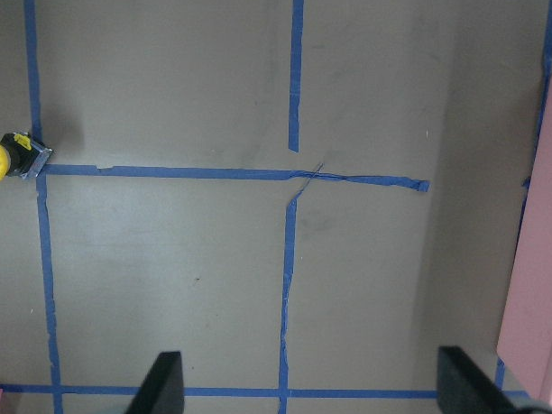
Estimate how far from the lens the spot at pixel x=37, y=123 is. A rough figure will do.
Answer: 39 centimeters.
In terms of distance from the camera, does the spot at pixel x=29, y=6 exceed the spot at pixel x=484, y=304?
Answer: No.
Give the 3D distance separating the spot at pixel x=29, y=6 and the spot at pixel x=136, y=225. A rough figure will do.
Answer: 22 centimeters.
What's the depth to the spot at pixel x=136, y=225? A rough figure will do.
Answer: 42 centimeters.
